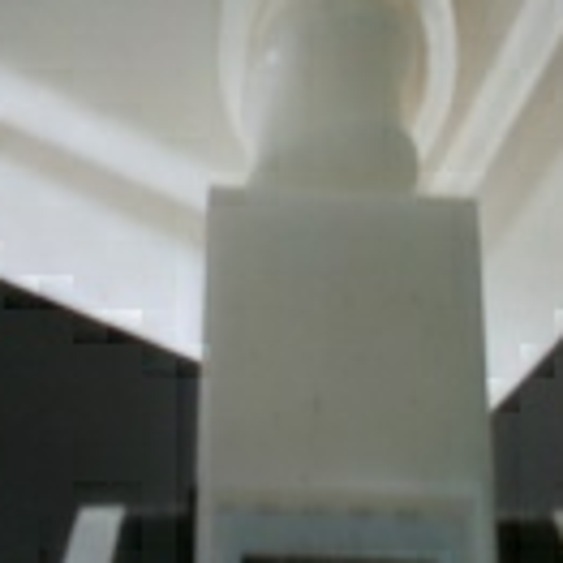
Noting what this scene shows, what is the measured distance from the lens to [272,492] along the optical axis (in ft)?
0.23

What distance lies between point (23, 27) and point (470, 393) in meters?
0.08

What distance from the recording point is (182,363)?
19.3 cm

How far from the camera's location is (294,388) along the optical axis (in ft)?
0.23

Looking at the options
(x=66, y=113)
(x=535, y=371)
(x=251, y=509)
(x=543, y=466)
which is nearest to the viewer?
(x=251, y=509)

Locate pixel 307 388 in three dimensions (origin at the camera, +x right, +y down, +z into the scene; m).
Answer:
(0.003, 0.006, 0.071)

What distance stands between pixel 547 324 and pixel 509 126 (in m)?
0.02

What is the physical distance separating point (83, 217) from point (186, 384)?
0.09 m

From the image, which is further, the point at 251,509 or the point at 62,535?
the point at 62,535

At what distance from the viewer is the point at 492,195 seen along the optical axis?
11.8 cm

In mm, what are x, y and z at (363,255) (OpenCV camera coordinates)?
(9, -2, 73)

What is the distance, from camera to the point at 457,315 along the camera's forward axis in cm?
7.2

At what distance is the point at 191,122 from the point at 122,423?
0.361 ft

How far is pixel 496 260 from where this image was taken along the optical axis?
116 millimetres

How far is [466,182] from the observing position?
119 millimetres

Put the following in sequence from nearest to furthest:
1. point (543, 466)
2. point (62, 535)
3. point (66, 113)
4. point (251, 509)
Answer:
1. point (251, 509)
2. point (66, 113)
3. point (543, 466)
4. point (62, 535)

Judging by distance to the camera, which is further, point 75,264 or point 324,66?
point 75,264

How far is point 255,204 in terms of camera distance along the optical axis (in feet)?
0.24

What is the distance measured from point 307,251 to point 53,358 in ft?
0.46

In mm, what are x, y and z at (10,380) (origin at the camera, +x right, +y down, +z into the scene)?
(-80, 16, 203)

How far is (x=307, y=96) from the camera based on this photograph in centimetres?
8.1

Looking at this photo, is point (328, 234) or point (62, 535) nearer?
point (328, 234)

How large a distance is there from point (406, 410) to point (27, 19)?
7.2cm
